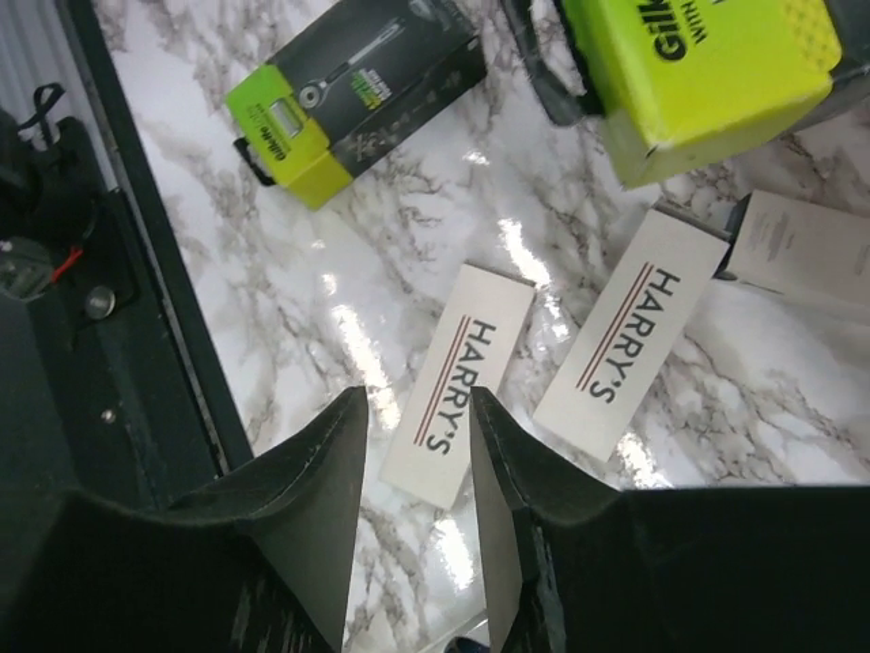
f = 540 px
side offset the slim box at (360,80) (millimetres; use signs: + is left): 49
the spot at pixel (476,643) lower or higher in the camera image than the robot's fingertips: lower
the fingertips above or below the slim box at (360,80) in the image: below
